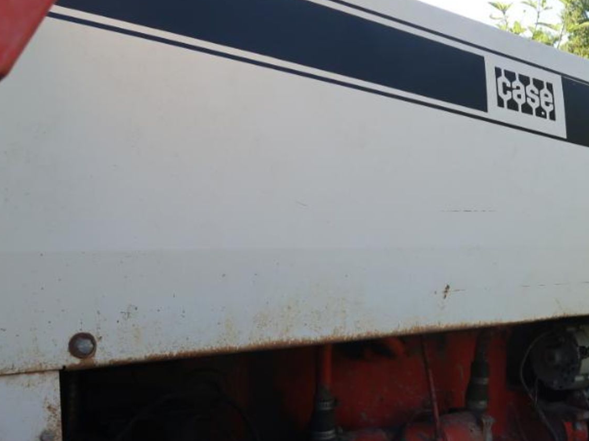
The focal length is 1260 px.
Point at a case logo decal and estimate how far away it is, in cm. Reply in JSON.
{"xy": [525, 93], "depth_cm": 228.6}
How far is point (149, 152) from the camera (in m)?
1.758
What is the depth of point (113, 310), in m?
1.729
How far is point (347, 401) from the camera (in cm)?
229.9
